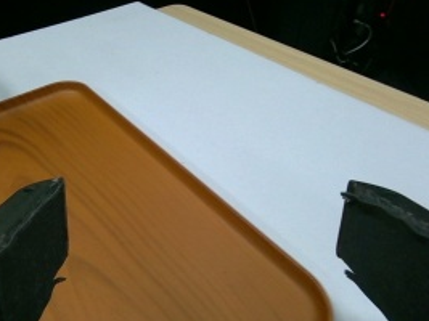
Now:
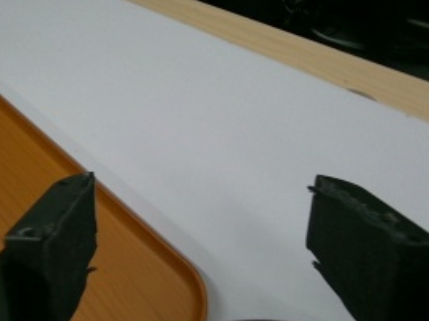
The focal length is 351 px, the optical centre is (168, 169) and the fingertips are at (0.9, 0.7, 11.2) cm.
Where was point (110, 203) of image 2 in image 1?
[221, 208]
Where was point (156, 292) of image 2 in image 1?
[276, 298]
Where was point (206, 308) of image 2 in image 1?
[331, 316]
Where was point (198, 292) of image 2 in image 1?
[320, 301]
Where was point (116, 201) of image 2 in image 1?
[229, 207]
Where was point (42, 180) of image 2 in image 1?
[154, 183]
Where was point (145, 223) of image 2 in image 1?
[260, 230]
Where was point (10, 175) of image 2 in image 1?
[123, 176]
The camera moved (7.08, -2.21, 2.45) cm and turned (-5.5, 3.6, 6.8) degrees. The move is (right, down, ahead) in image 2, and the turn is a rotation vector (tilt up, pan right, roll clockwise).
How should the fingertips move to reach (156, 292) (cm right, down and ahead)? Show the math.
Match in image 1: (276, 298)
Lens distortion: small
Corrected for the turn = (276, 298) rotated by (5.5, -3.6, -6.8) degrees = (261, 247)
Parallax in x = 261 − 156 = 105 px
Pixels from centre = 261 − 168 = 93 px
Depth = (focal length × move right − pixels from centre × move ahead) / parallax = (351 × 7.08 − 93 × 2.45) / 105 = (2485.08 − 227.85) / 105 = 2257.23 / 105 = 21.5 cm
Right of the camera = (x − centre x) × depth / focal length = (156 − 168) × 21.5 / 351 = -0.7 cm
Down from the camera = (y − centre y) × depth / focal length = (292 − 169) × 21.5 / 351 = 7.5 cm
Offset = (right, down, depth) − fingertips = (-0.7, 7.5, 21.5) − (0.9, 0.7, 11.2) = (-1.6, 6.8, 10.3) cm
Would the fingertips close on that exact spot? no
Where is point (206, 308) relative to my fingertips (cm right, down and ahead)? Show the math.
Match in image 1: (331, 316)
Lens distortion: small
Corrected for the turn = (331, 316) rotated by (5.5, -3.6, -6.8) degrees = (314, 257)
Parallax in x = 314 − 206 = 108 px
Pixels from centre = 314 − 168 = 146 px
Depth = (focal length × move right − pixels from centre × move ahead) / parallax = (351 × 7.08 − 146 × 2.45) / 108 = (2485.08 − 357.7) / 108 = 2127.38 / 108 = 19.7 cm
Right of the camera = (x − centre x) × depth / focal length = (206 − 168) × 19.7 / 351 = 2.1 cm
Down from the camera = (y − centre y) × depth / focal length = (308 − 169) × 19.7 / 351 = 7.8 cm
Offset = (right, down, depth) − fingertips = (2.1, 7.8, 19.7) − (0.9, 0.7, 11.2) = (1.2, 7.1, 8.5) cm
Would the fingertips close on that exact spot? no
